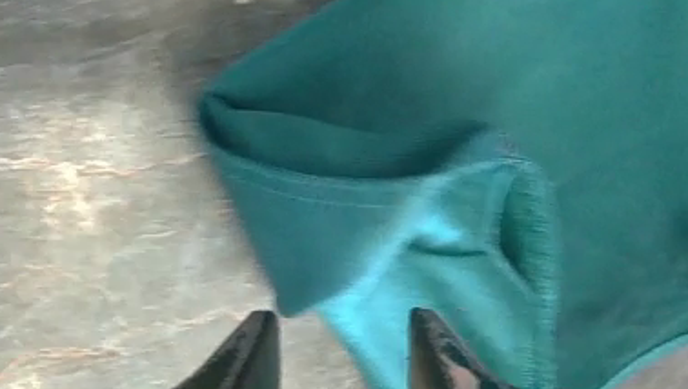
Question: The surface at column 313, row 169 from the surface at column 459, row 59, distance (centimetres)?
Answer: approximately 6.6 centimetres

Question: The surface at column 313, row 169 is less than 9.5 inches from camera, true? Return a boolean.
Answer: true

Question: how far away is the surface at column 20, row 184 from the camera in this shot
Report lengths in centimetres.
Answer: approximately 17.6 centimetres

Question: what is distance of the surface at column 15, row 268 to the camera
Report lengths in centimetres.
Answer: approximately 18.5 centimetres

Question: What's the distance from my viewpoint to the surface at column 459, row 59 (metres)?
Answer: approximately 0.219 metres

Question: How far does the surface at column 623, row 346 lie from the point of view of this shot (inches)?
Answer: approximately 13.5 inches

